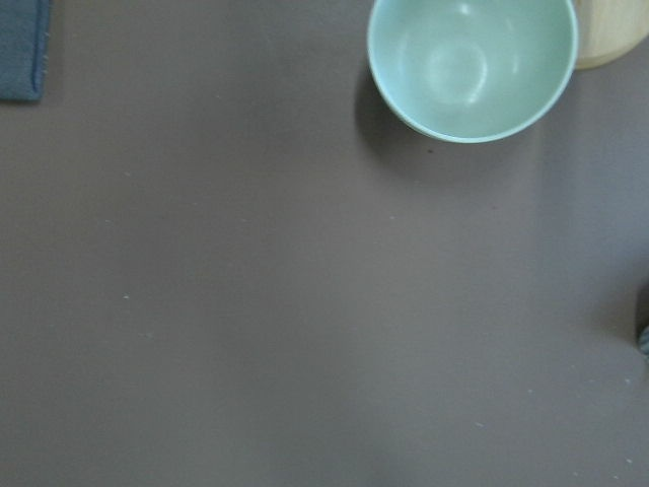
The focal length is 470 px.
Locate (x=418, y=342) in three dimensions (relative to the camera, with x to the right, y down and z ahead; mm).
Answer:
(72, 78, 363)

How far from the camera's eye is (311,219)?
0.363 metres

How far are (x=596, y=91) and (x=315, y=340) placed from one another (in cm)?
28.7

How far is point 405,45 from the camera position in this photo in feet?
1.133

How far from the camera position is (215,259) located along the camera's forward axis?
0.365m

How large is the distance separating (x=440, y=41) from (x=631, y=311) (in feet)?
0.830

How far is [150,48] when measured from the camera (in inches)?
14.30

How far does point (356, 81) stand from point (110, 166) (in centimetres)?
20.2

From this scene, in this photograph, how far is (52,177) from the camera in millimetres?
366

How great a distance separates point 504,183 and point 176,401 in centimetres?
30.6

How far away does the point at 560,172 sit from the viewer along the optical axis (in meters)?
0.359

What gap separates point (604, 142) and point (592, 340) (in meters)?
0.152

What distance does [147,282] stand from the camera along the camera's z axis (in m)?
0.367

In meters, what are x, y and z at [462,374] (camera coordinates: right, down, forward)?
(0.106, 0.103, 0.363)

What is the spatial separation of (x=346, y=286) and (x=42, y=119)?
0.271 m

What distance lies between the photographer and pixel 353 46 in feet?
1.181

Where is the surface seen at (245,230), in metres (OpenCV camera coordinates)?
(-0.062, -0.009, 0.364)

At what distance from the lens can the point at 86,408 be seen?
37.0 centimetres
